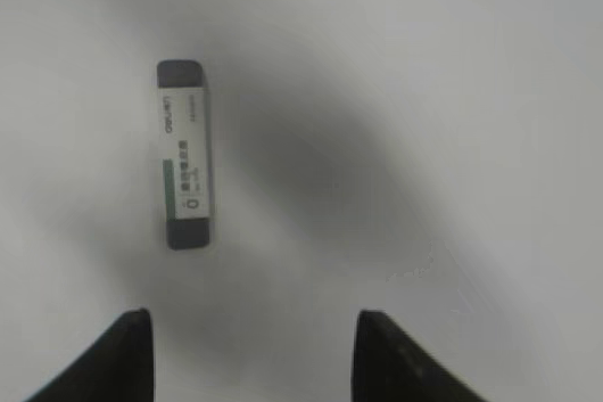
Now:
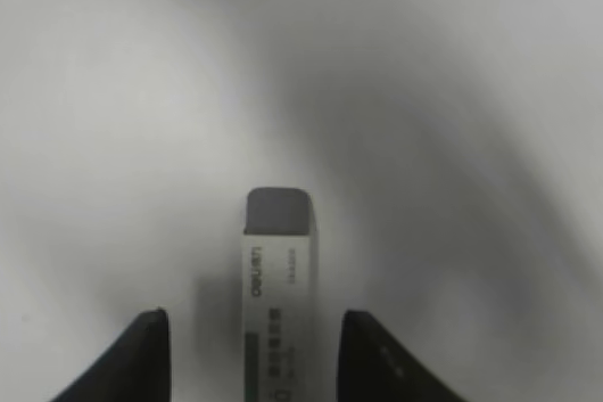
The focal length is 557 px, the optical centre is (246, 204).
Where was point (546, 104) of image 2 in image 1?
out of view
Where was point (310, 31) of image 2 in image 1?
out of view
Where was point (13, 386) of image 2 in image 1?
[24, 213]
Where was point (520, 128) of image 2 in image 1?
out of view
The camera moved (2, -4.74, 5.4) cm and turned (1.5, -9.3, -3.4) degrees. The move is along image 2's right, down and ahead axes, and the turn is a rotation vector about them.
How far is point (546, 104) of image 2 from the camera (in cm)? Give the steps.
Same point in image 1: out of view, so can't triangulate
Depth: about 13.0 cm
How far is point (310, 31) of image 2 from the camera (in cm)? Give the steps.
Same point in image 1: out of view, so can't triangulate
Depth: about 13.6 cm
